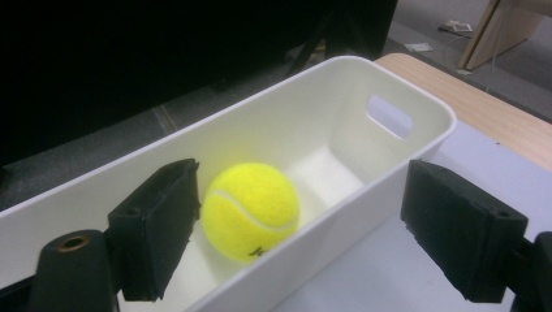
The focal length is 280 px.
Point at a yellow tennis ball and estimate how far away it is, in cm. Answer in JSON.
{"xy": [250, 211], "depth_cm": 17.3}
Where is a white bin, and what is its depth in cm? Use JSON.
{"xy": [307, 128], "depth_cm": 23.6}
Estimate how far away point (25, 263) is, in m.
0.16
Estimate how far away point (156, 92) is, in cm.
116.2
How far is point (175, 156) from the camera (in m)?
0.18
